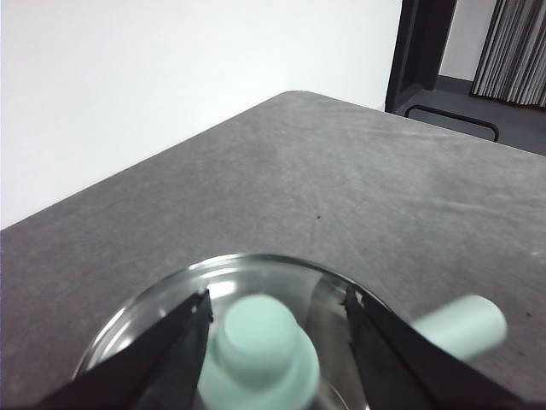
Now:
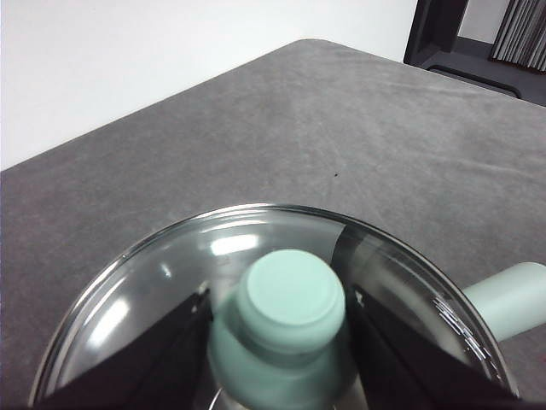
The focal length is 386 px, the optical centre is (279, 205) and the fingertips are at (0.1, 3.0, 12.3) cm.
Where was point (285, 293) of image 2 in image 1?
[254, 328]
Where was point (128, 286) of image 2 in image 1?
[133, 328]
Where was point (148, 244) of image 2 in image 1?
[147, 293]
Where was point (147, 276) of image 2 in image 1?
[147, 319]
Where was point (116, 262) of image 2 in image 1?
[122, 310]
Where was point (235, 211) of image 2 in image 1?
[222, 261]
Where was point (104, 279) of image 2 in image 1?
[113, 325]
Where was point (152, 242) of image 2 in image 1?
[151, 290]
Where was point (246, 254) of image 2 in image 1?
[229, 298]
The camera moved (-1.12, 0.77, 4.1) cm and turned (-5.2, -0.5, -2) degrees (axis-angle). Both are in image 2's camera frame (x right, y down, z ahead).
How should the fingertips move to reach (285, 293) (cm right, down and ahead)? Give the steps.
Same point in image 1: (254, 328)
Lens distortion: small
Corrected for the turn = (254, 328) rotated by (5.2, 0.5, 2) degrees = (254, 289)
Disparity in x = 254 − 285 = -31 px
Pixels from centre = 254 − 279 = -25 px
Depth = (focal length × move right − pixels from centre × move ahead) ÷ disparity = (386 × (-1.12) − (-25) × 4.1) ÷ (-31) = (-432.32 − (-102.5)) ÷ (-31) = -329.82 ÷ (-31) = 10.6 cm
Right of the camera = (x − centre x) × depth ÷ focal length = (285 − 279) × 10.6 ÷ 386 = 0.2 cm
Down from the camera = (y − centre y) × depth ÷ focal length = (293 − 205) × 10.6 ÷ 386 = 2.4 cm
From the fingertips = (right, down, depth) − fingertips = (0.2, 2.4, 10.6) − (0.1, 3.0, 12.3) = (0.1, -0.6, -1.7) cm
If I closed now, would that point be between the fingertips? maybe
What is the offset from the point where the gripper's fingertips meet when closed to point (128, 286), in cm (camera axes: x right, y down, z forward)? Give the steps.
Same point in image 1: (133, 328)
Lens distortion: small
Corrected for the turn = (133, 328) rotated by (5.2, 0.5, 2) degrees = (137, 285)
Disparity in x = 137 − 128 = 9 px, too small to triangulate
Estimated depth ≈ 15.9 cm
Right of the camera = (x − centre x) × depth ÷ focal length = (128 − 279) × 15.9 ÷ 386 = -6.2 cm
Down from the camera = (y − centre y) × depth ÷ focal length = (286 − 205) × 15.9 ÷ 386 = 3.3 cm
From the fingertips = (right, down, depth) − fingertips = (-6.2, 3.3, 15.9) − (0.1, 3.0, 12.3) = (-6.3, 0.3, 3.6) cm
If I closed now, would that point be between the fingertips? no
